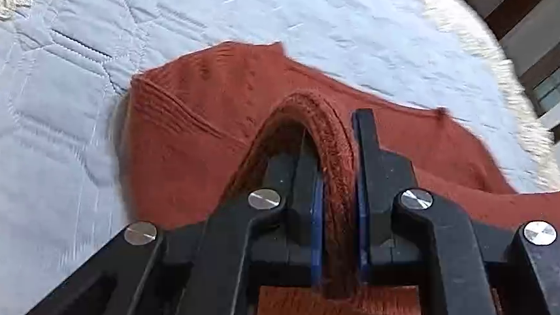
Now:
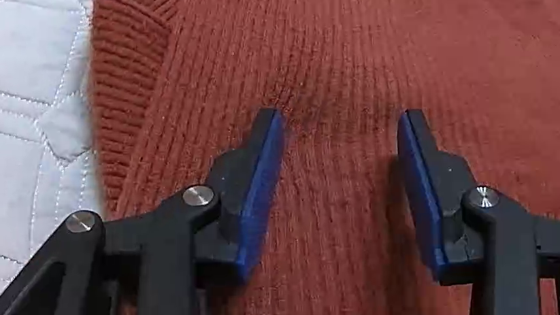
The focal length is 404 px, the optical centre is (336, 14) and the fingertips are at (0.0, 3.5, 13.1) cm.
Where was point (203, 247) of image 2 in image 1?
[263, 251]
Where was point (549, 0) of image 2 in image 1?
[421, 124]
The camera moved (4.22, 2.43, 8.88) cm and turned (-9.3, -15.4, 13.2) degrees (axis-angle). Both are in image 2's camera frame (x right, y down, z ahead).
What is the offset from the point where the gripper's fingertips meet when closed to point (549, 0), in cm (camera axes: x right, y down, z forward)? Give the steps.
In image 1: (421, 124)
Lens distortion: too large to triangulate
Estimated depth ≈ 23.2 cm
Right of the camera ≈ 13.6 cm
Down from the camera ≈ -0.9 cm
From the fingertips = (right, down, depth) - fingertips = (13.6, -0.9, 23.2) - (0.0, 3.5, 13.1) = (13.6, -4.4, 10.1) cm
Between the fingers? no
